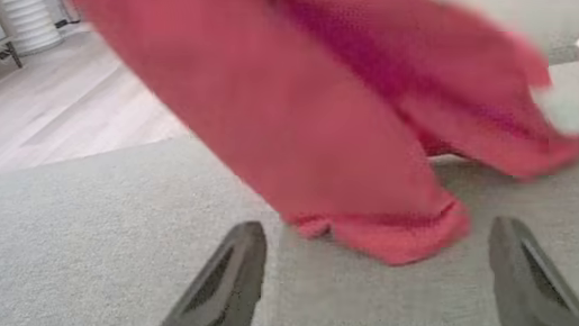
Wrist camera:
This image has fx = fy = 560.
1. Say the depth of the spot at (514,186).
0.273 m
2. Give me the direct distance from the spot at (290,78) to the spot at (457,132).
0.088 m
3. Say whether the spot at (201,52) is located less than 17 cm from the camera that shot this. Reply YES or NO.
NO
